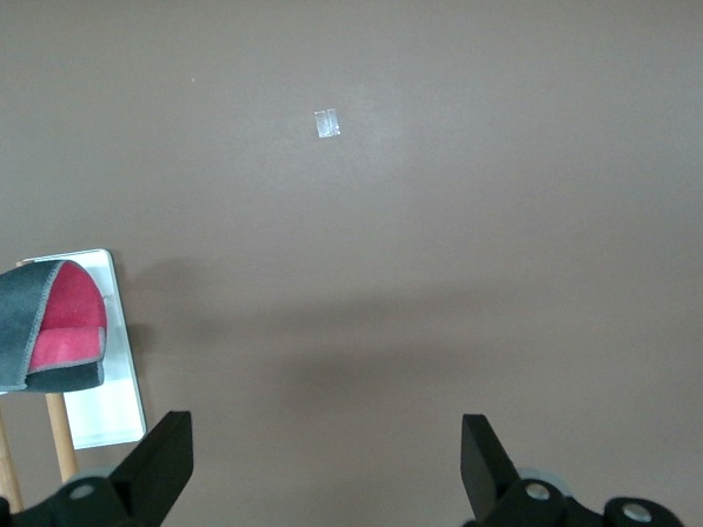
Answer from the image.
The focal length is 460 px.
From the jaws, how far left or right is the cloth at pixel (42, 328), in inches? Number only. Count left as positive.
11.8
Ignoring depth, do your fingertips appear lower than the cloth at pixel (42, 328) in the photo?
yes
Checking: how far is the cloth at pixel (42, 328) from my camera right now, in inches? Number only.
17.5
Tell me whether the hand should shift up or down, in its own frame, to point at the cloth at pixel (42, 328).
down
